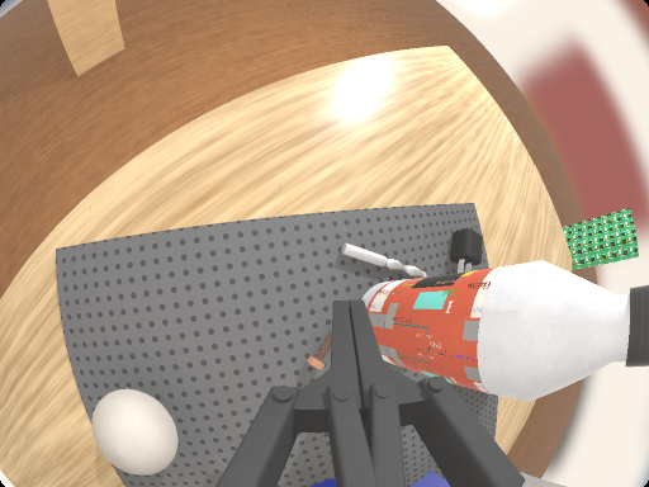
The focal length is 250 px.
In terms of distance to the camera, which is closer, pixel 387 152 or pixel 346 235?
pixel 346 235

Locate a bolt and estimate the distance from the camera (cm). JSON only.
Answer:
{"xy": [321, 353], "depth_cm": 16.2}

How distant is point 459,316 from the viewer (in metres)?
0.10

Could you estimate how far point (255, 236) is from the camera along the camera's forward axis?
0.557 ft

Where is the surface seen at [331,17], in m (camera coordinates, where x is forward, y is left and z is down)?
(1.191, -0.047, -1.515)

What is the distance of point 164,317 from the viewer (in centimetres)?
13.7

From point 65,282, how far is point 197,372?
0.12m

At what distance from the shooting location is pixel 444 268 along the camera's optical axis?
228 mm

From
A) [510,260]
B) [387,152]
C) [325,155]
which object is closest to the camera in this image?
[325,155]

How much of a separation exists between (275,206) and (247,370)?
0.12 meters

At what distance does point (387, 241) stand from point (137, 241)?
0.19 metres

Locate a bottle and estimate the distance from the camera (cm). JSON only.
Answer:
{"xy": [508, 327], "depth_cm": 7.1}

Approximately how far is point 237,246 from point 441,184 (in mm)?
222

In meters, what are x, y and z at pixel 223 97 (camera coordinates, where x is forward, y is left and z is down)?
(0.828, 0.404, -0.587)

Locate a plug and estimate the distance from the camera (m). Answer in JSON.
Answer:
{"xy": [467, 249], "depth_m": 0.211}

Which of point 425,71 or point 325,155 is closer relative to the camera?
point 325,155

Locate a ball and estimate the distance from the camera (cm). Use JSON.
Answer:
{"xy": [134, 431], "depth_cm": 7.5}

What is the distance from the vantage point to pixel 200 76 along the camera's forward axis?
80.6cm

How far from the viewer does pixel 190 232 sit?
0.504ft

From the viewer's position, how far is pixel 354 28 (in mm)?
1235

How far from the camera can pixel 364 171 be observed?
21.7 centimetres
